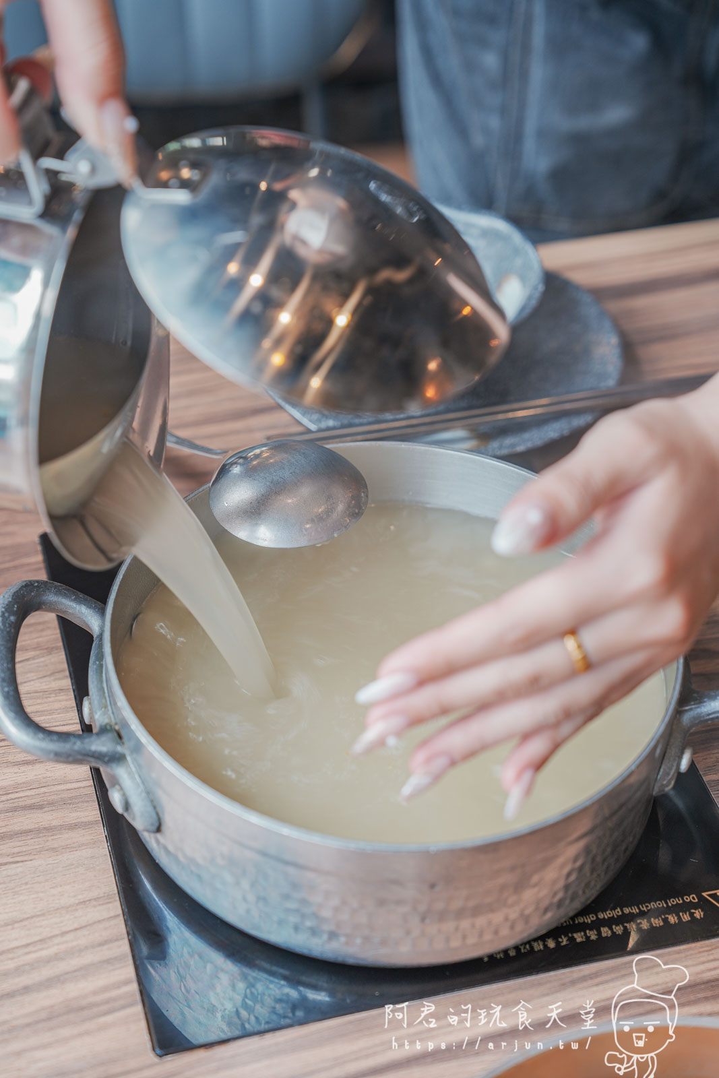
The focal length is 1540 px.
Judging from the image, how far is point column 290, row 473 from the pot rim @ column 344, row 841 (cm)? Best guess: 25.5cm.
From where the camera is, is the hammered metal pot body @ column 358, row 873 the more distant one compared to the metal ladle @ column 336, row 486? no
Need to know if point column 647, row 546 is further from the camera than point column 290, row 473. no
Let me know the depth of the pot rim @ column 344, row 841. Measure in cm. Roughly 60.9cm from the viewpoint.
